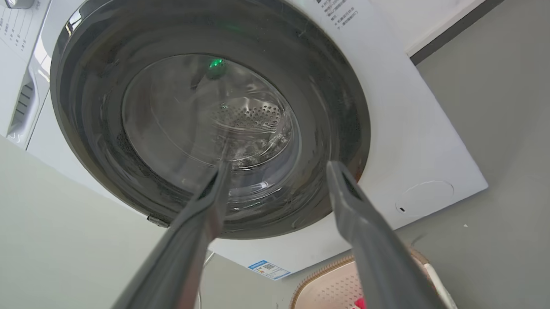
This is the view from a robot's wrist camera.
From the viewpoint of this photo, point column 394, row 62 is 32.7 cm away.
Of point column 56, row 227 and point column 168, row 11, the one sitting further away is point column 56, row 227.
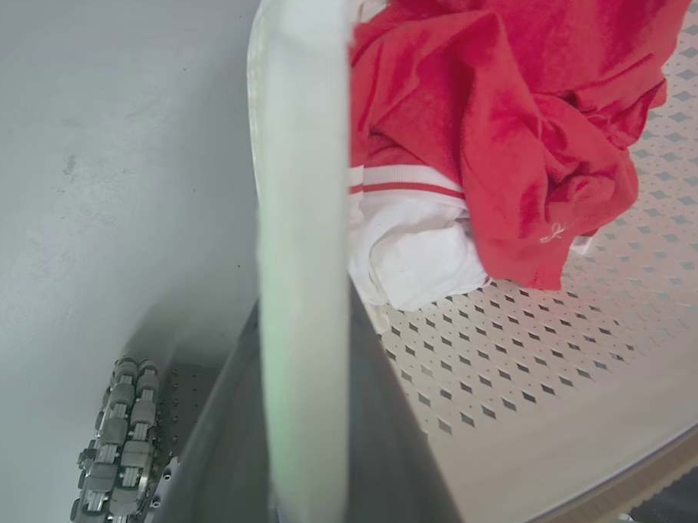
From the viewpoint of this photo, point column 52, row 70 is 31.2 cm away.
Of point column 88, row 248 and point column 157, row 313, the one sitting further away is point column 157, row 313.
